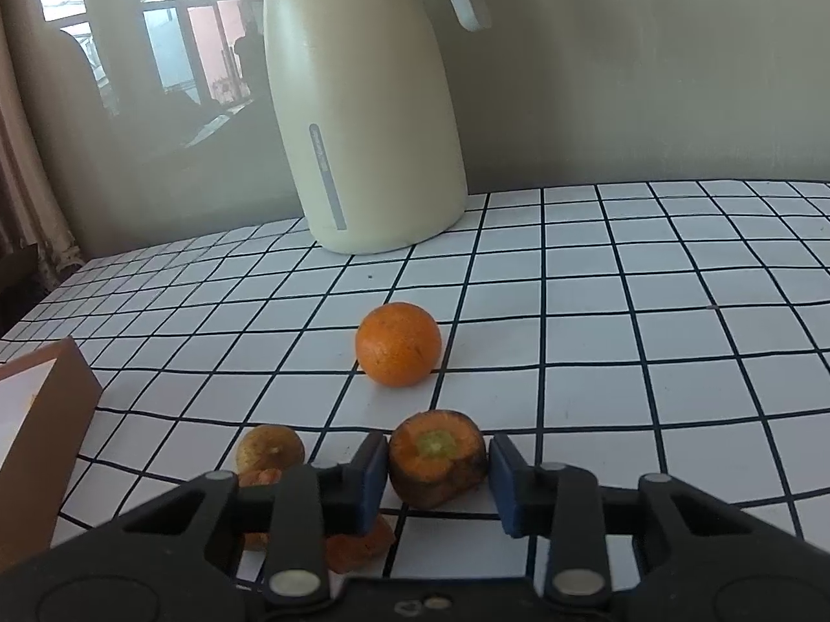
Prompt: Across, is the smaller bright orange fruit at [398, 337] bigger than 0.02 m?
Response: Yes

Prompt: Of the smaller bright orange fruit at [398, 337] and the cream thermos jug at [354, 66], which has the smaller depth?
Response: The smaller bright orange fruit

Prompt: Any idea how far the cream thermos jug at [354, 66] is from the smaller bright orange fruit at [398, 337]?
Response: 19.1 cm

